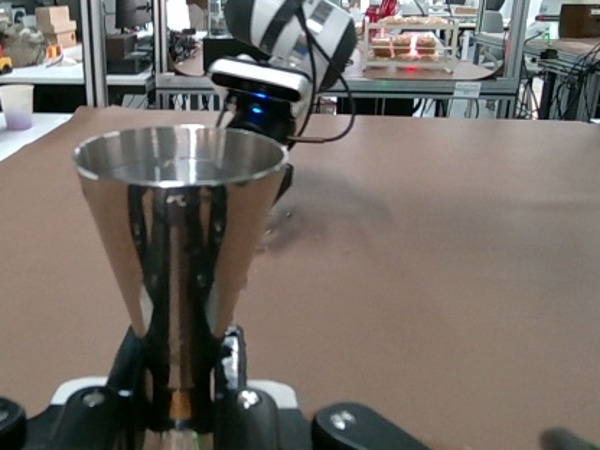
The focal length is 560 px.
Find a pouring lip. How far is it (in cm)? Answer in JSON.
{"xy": [172, 185], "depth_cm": 9.4}
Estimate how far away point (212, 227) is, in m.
0.10
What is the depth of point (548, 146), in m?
1.01
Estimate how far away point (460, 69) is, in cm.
200.6
